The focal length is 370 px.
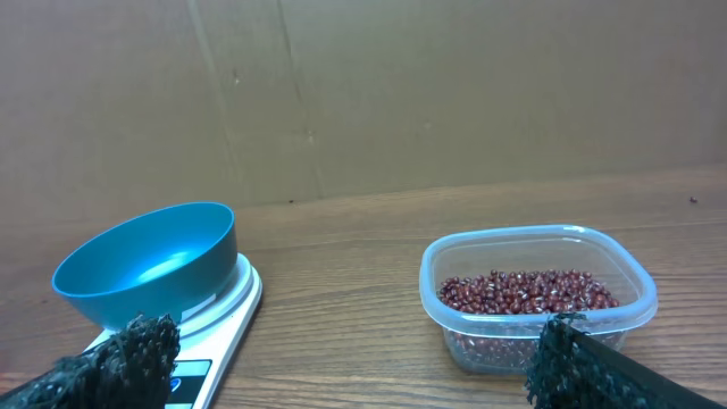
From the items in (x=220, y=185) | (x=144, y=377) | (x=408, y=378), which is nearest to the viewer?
(x=144, y=377)

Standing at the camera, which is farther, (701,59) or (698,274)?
(701,59)

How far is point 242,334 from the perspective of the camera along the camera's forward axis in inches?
14.75

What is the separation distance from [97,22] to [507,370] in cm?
72.2

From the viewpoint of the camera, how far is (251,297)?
1.287ft

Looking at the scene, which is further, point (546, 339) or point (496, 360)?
point (496, 360)

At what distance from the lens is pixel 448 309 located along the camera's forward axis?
258mm

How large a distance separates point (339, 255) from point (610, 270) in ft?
0.97

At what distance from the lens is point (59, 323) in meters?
0.44

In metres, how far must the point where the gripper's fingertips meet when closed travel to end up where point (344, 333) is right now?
0.28

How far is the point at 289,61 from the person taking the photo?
22.00 inches

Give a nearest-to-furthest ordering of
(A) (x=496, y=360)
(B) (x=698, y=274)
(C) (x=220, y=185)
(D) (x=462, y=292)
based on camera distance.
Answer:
1. (A) (x=496, y=360)
2. (D) (x=462, y=292)
3. (B) (x=698, y=274)
4. (C) (x=220, y=185)

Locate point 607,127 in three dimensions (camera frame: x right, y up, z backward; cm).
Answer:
(36.3, 11.0, -54.0)

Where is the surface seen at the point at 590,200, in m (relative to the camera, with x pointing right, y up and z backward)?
(0.315, 0.003, -0.503)

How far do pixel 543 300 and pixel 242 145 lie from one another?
516 millimetres

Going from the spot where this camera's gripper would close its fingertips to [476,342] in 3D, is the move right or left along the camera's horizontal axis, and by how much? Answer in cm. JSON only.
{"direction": "right", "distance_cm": 8.2}

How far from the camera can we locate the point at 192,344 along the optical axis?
13.32 inches

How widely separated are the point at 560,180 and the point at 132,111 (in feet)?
2.35

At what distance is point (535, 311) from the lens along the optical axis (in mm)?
283

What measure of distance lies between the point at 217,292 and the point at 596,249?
1.131 feet

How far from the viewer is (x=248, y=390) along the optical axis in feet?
1.03

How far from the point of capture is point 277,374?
323 millimetres

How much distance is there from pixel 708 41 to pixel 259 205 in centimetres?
70.1

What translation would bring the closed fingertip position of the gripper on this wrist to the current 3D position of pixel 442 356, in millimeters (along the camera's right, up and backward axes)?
(70, -95, -217)

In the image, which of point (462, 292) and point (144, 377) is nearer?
point (144, 377)

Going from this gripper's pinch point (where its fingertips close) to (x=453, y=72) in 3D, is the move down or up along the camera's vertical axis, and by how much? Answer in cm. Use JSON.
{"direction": "up", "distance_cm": 22.4}

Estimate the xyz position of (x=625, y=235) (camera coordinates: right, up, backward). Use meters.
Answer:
(0.303, -0.038, -0.419)
